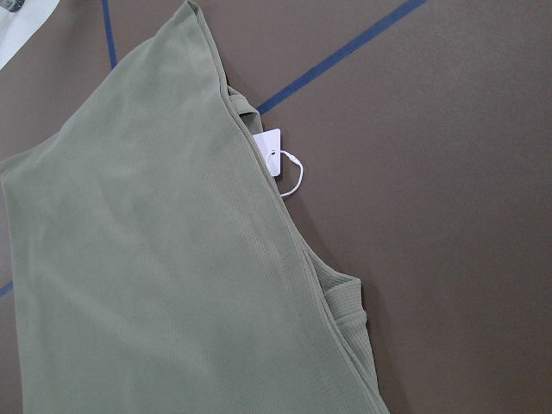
* **the surface at (82, 195)–the surface at (460, 387) distance:** 0.39 meters
* **camera range gap the surface at (39, 210) over the surface at (379, 141):** 0.20 meters
* **the surface at (460, 387) vs the surface at (83, 147) nearer:** the surface at (460, 387)
* **the surface at (437, 223) depth estimate:** 0.24 meters
* **depth of the surface at (82, 195):** 0.43 meters
* **the surface at (160, 141) distance from lens:** 0.39 meters
